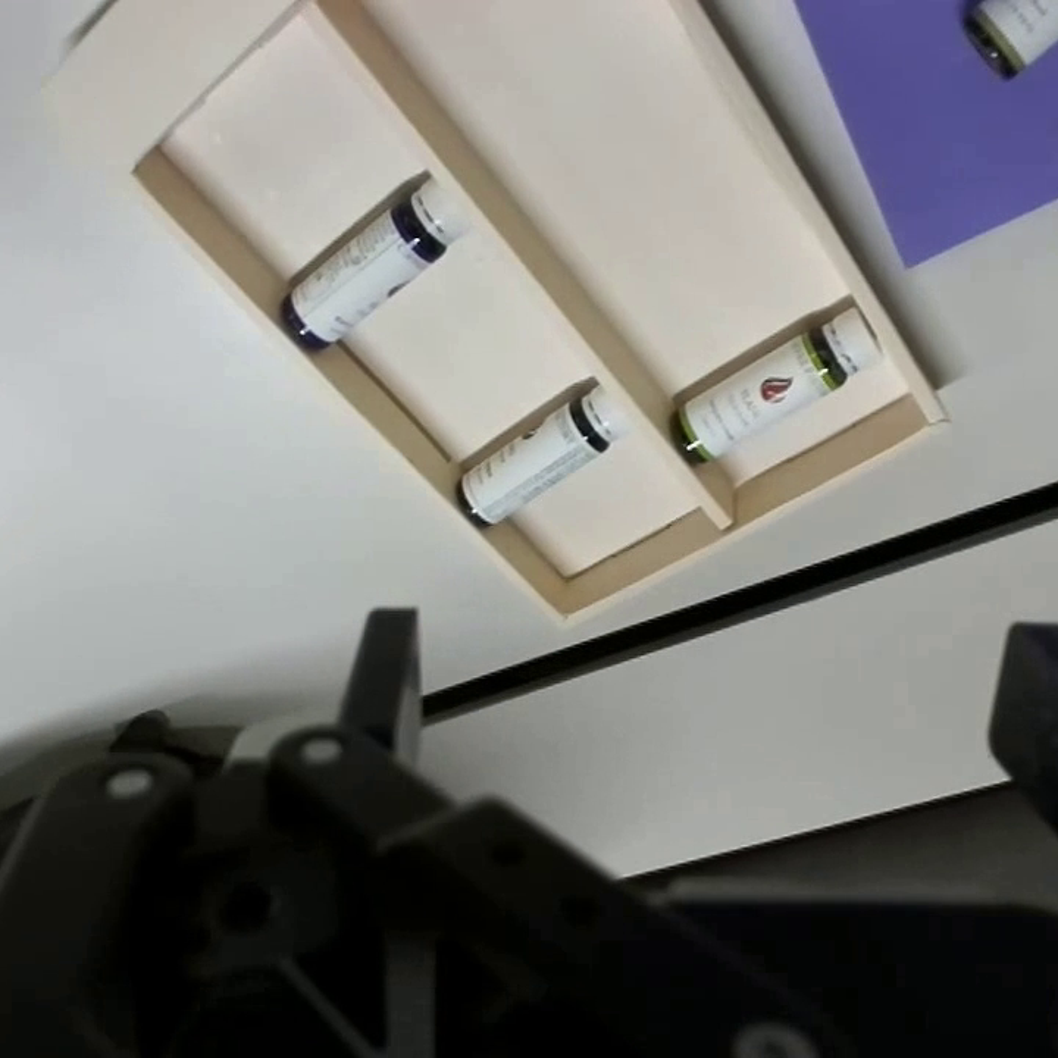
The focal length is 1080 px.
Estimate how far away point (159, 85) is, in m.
0.345
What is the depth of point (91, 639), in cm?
53.0
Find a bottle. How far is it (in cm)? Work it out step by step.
Pixel: (404, 240)
Edges: (291, 333), (453, 201)
Apparent span = sqrt((453 - 291)**2 + (333 - 201)**2) = 209 px
Real span ~ 7.9 cm
Depth = focal length * real span / apparent span = 1080 * 7.9 / 209 = 40.8 cm
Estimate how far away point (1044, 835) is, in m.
0.537
